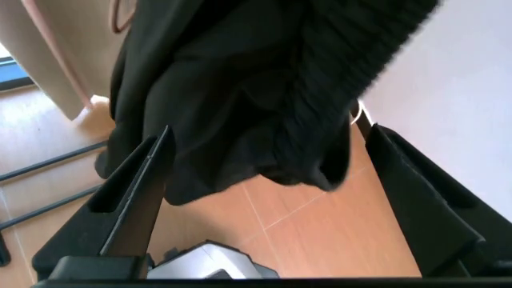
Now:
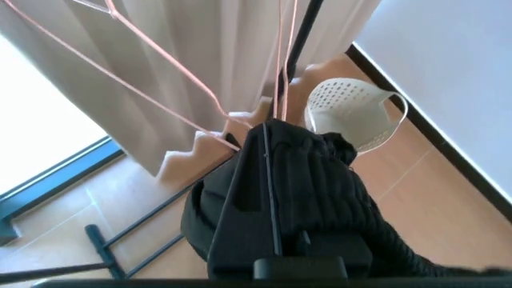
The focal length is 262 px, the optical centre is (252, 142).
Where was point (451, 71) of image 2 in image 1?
[409, 89]
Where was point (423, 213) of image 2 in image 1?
[350, 222]
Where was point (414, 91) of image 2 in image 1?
[371, 102]
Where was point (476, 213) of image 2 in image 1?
[396, 232]
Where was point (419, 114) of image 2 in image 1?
[370, 126]
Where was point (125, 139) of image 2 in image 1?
[22, 48]
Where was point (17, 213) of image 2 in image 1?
out of view
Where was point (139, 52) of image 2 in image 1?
out of view
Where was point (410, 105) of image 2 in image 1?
[364, 115]
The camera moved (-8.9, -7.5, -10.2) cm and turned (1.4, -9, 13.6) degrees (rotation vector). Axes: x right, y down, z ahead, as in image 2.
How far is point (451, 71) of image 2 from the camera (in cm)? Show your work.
Same point in image 1: (409, 89)
Lens distortion: small
Corrected for the turn = (409, 89) rotated by (-1.4, 9, -13.6) degrees = (451, 46)
Shift in y = 46 - 71 = -25 px
Pixels from centre = 46 - 142 = -96 px
Depth = (focal length · move down - pixels from centre · move ahead) / shift = (262 · (-7.5) - (-96) · (-10.2)) / (-25) = (-1965 - 979.2) / (-25) = -2944.2 / (-25) = 117.8 cm
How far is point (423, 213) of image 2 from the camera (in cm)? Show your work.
Same point in image 1: (350, 222)
Lens distortion: small
Corrected for the turn = (350, 222) rotated by (-1.4, 9, -13.6) degrees = (420, 203)
Shift in y = 203 - 213 = -10 px
Pixels from centre = 203 - 142 = 61 px
Depth = (focal length · move down - pixels from centre · move ahead) / shift = (262 · (-7.5) - 61 · (-10.2)) / (-10) = (-1965 - (-622.2)) / (-10) = -1342.8 / (-10) = 134.3 cm
